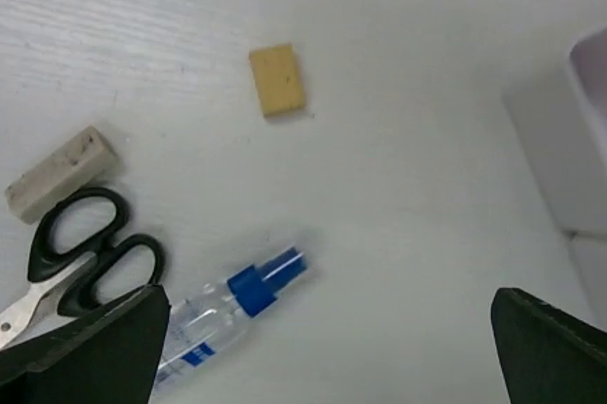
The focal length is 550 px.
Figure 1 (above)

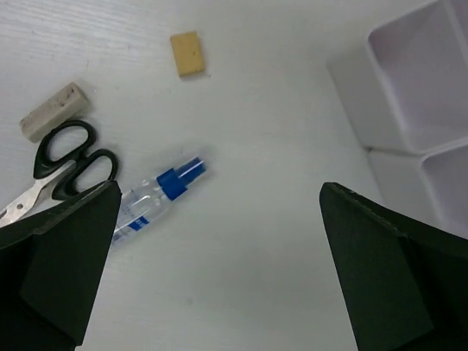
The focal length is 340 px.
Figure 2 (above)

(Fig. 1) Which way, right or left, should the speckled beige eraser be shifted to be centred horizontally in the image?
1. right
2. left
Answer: 1
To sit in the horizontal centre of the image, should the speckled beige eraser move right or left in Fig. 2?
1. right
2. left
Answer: 1
